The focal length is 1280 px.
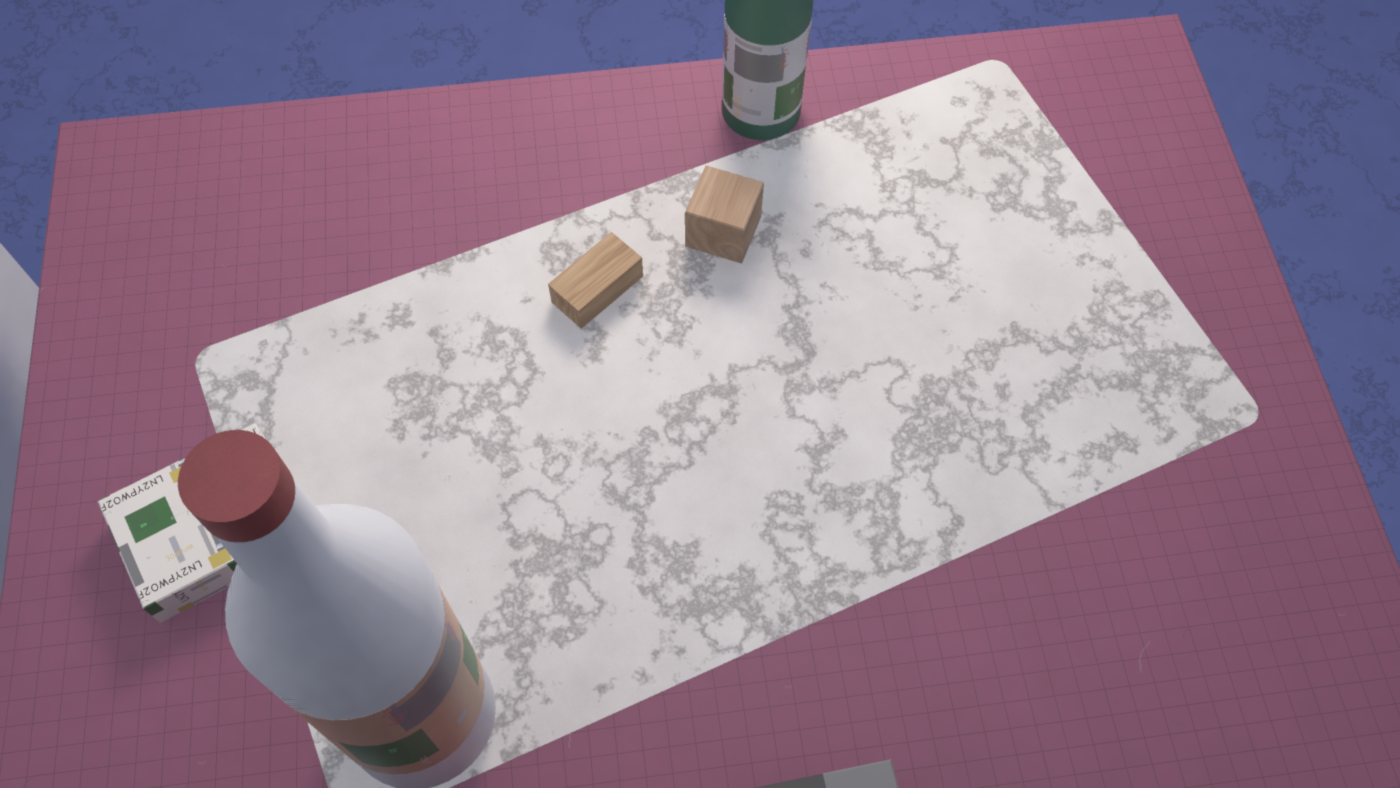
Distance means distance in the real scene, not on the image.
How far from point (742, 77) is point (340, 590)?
0.444m

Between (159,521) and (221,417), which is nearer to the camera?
(159,521)

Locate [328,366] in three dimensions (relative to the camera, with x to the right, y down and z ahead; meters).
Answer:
(-0.215, -0.016, 0.738)

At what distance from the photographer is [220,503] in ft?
1.231

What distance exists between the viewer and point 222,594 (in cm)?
67.5

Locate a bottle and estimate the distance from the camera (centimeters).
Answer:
(341, 617), 44.5 centimeters

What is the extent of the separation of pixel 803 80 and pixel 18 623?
21.22 inches

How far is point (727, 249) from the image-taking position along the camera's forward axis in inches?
30.03

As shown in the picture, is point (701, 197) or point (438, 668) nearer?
point (438, 668)

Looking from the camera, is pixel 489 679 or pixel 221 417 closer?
pixel 489 679

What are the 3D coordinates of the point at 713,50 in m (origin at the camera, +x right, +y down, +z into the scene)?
(0.018, -0.463, 1.719)

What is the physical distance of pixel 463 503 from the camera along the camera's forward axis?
0.699m

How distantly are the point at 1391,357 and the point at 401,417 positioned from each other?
4.142ft

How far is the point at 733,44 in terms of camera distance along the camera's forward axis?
2.463 ft

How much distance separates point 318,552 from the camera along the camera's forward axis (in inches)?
16.60

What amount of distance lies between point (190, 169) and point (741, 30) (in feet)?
1.173

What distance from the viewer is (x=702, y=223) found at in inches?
29.45

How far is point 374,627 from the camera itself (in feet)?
1.499
